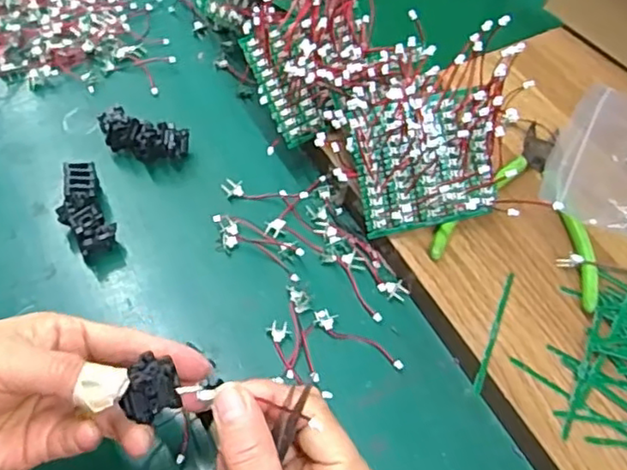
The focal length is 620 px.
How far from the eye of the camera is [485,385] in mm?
368

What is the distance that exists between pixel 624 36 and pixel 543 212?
19.5cm

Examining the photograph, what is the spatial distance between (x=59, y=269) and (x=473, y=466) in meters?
0.29

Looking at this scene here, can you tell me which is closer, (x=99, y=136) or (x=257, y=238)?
(x=257, y=238)

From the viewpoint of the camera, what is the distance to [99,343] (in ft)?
0.99

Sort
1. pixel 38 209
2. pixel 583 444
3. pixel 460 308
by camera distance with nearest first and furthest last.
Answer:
pixel 583 444
pixel 460 308
pixel 38 209

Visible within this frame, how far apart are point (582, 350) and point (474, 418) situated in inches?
2.98

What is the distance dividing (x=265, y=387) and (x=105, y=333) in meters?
0.09

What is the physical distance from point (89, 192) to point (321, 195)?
0.16m

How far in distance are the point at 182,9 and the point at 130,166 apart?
0.18 m

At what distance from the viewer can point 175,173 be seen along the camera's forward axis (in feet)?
1.51

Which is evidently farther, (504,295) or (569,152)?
(569,152)

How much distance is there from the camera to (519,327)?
385mm

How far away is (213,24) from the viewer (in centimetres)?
54.5

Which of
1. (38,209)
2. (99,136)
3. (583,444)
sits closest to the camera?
(583,444)

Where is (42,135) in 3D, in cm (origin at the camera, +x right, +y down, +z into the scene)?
(-20.9, -7.7, 47.1)

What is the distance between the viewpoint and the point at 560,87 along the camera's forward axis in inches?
19.94

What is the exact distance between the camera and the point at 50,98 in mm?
493

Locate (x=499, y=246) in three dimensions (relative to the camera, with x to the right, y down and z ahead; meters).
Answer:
(0.123, 0.008, 0.416)

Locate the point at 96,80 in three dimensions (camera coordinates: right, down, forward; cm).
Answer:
(-17.8, -12.7, 50.2)

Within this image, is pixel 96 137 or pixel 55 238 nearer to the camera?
pixel 55 238

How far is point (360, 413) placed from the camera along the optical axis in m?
0.38

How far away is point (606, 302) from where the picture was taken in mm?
392
